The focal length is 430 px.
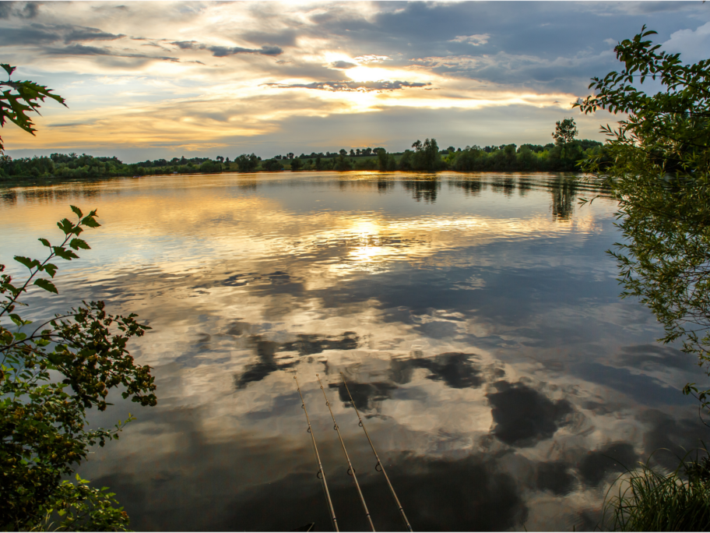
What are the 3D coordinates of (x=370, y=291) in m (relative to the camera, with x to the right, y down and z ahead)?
(0.88, 1.39, 23.33)

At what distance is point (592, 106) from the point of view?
10348 mm

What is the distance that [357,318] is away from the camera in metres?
19.5

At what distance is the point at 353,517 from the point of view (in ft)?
29.1

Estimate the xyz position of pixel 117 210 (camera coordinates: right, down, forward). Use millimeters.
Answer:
(-34881, -8288, 62893)

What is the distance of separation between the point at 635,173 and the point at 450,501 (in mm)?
9325

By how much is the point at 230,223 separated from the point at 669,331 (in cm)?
4305

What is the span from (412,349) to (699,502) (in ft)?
31.4

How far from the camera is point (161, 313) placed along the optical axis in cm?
2005

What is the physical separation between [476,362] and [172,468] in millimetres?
10169

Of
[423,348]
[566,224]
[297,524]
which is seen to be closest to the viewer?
[297,524]

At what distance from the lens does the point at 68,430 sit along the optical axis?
230 inches

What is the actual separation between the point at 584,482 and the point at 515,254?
2468 cm

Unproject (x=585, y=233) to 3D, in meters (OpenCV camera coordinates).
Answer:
(22.44, -3.20, 41.39)

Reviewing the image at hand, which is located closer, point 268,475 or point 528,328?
point 268,475

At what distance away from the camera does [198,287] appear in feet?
79.8

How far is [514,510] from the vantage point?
29.7 feet

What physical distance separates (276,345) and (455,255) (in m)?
19.2

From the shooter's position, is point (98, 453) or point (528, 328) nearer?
point (98, 453)

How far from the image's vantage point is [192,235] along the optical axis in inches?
1609

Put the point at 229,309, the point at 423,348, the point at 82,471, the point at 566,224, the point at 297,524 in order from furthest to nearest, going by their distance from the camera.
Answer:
1. the point at 566,224
2. the point at 229,309
3. the point at 423,348
4. the point at 82,471
5. the point at 297,524

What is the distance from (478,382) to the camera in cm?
1390

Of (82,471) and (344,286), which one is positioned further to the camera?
(344,286)
